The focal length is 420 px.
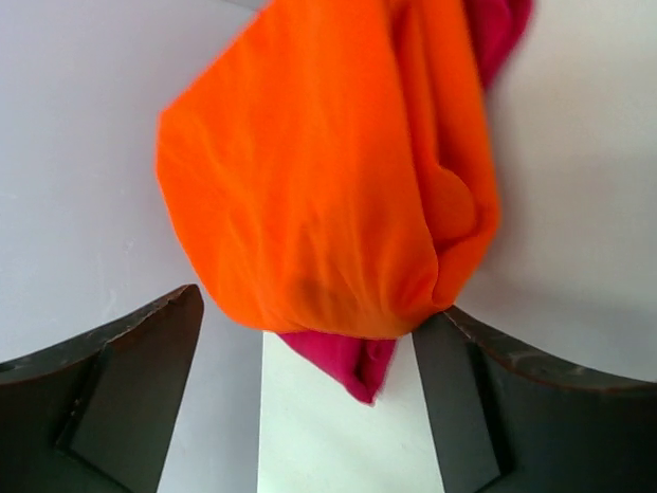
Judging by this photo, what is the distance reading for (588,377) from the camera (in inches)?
2.76

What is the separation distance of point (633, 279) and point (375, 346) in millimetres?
119

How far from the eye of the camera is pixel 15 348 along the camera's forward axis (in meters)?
0.310

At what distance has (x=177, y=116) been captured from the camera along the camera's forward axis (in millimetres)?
247

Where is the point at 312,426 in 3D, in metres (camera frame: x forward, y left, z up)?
(0.302, 0.012, -0.132)

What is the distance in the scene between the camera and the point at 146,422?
105 mm

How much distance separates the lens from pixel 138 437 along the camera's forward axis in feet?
0.329

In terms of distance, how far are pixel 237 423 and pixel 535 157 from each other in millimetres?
371

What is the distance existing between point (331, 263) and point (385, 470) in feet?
0.515

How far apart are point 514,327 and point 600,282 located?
3.7 centimetres

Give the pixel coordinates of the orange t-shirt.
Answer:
(327, 171)

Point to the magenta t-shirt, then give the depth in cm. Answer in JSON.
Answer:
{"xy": [353, 364], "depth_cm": 21.6}

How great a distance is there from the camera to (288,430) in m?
0.335

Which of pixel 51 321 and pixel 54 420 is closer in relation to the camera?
pixel 54 420

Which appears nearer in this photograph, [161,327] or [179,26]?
[161,327]

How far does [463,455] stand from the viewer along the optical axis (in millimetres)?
96

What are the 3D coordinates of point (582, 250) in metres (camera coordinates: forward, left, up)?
(0.143, -0.087, -0.001)

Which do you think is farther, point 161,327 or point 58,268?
point 58,268

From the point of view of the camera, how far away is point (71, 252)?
1.062 ft
